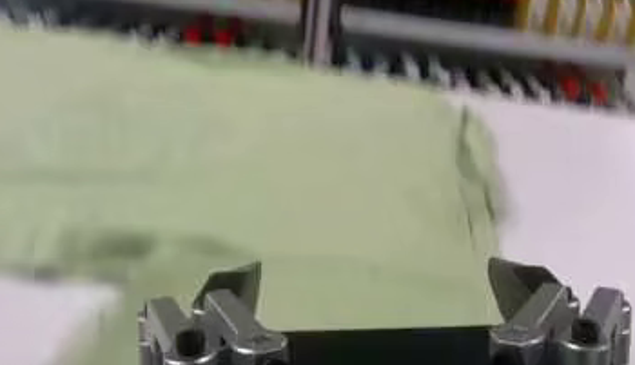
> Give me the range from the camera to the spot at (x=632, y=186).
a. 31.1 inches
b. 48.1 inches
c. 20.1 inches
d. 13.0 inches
c
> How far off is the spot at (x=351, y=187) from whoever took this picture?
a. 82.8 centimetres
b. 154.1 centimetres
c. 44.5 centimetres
c
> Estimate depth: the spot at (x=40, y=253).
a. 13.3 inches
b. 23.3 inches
a
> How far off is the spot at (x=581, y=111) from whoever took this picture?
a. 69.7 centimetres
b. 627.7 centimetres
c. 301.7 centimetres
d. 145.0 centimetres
a
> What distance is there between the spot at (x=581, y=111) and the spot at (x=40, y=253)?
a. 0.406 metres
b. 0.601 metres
b
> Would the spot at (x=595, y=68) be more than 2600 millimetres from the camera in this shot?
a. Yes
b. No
b
